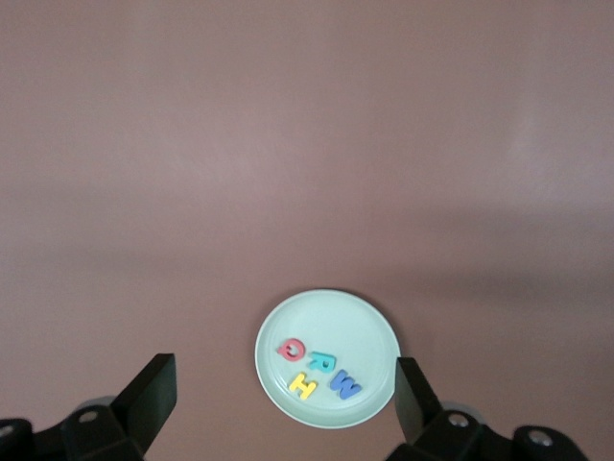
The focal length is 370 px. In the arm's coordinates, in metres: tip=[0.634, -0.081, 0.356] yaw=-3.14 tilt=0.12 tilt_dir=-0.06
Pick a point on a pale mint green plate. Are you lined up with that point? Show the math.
Pale mint green plate: pixel (336, 324)
Spot straight below the gripper: (333, 258)
Error right in the image ≈ 0.004 m
Error up in the image ≈ -0.093 m
Image right, in the arm's axes = (cos(yaw), sin(yaw)) = (cos(-3.14), sin(-3.14)) = (-1.000, -0.002)
Image up, in the arm's axes = (-sin(yaw), cos(yaw)) = (0.002, -1.000)
Move = error right × image right + error up × image up = 0.004 × (-1.000, -0.002) + (-0.093) × (0.002, -1.000) = (-0.004, 0.093) m
Target = tip + move = (0.634, -0.081) + (-0.004, 0.093) = (0.630, 0.012) m
Distance to move = √((-0.004)² + 0.093²) = 0.093 m
Lined up (within 0.02 m)? 0.093 ≥ 0.02, so no
